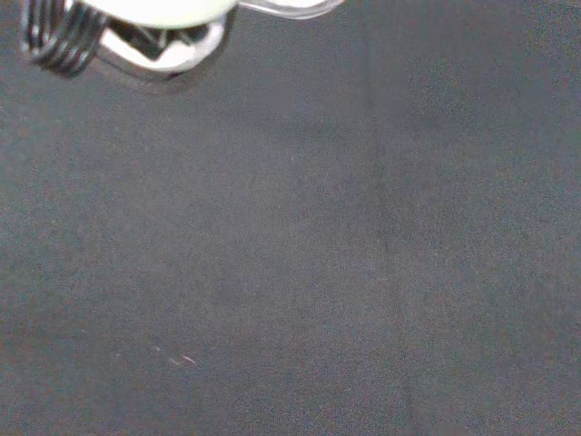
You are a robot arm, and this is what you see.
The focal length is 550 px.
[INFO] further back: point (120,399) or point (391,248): point (391,248)
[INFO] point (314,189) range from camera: 32.5 cm
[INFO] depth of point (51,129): 32.1 cm
